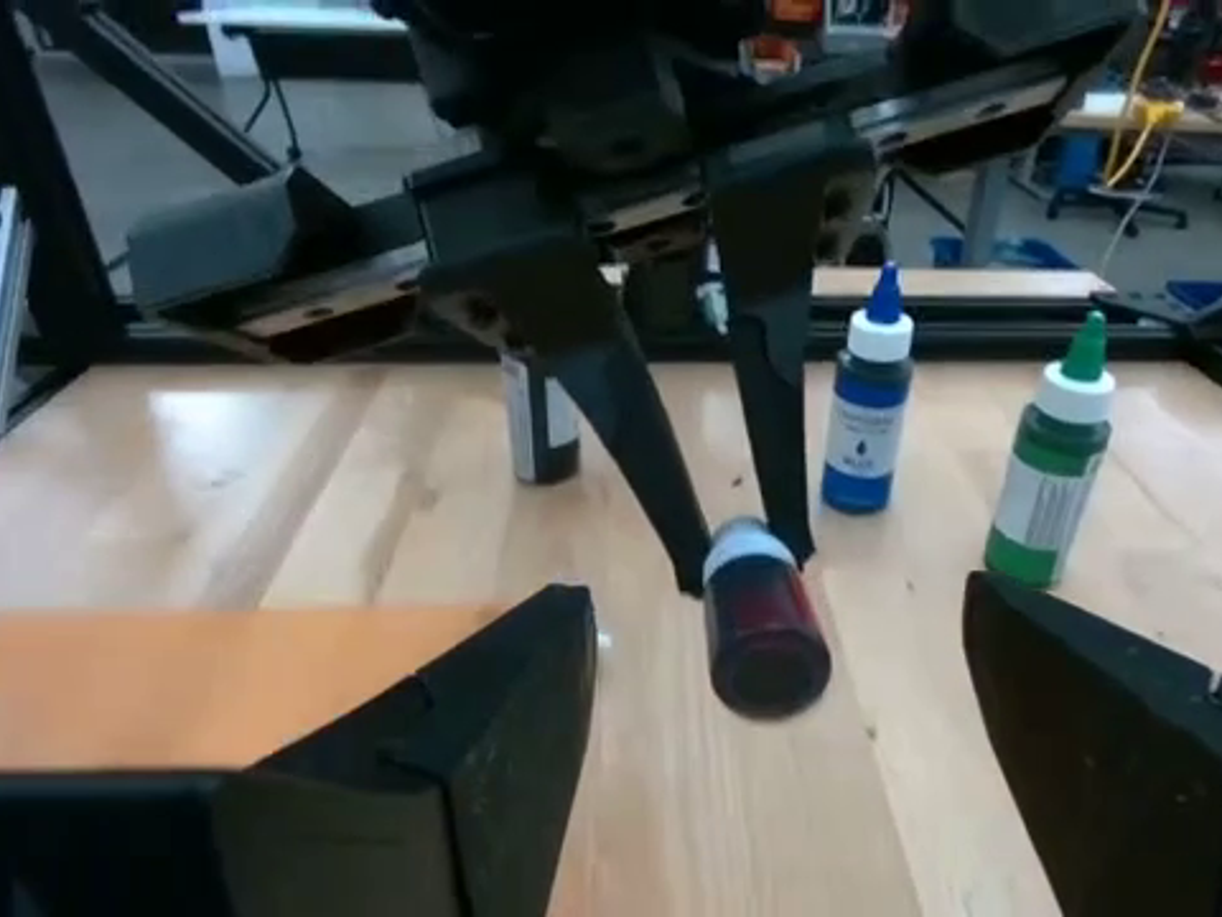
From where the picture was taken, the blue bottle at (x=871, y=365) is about 354mm away.
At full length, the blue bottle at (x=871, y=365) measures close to 117mm.
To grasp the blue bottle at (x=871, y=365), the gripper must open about 31mm.
